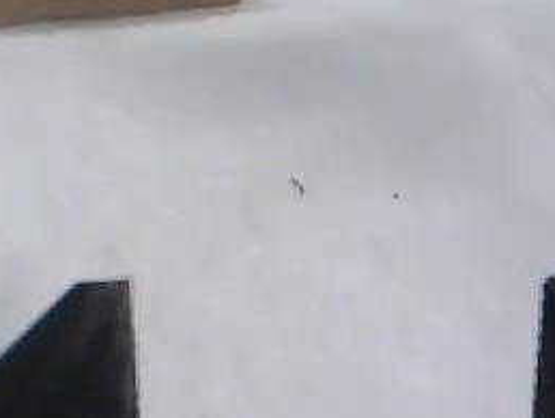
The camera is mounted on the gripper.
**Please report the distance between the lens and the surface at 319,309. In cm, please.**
I'd say 50.6 centimetres.

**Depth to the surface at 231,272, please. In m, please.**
Roughly 0.497 metres.

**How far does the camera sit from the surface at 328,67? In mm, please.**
Estimated at 588 millimetres.

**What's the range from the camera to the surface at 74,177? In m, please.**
0.489 metres.

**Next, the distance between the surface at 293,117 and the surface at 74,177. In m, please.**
Just about 0.128 metres.

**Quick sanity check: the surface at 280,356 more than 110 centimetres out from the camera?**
No.

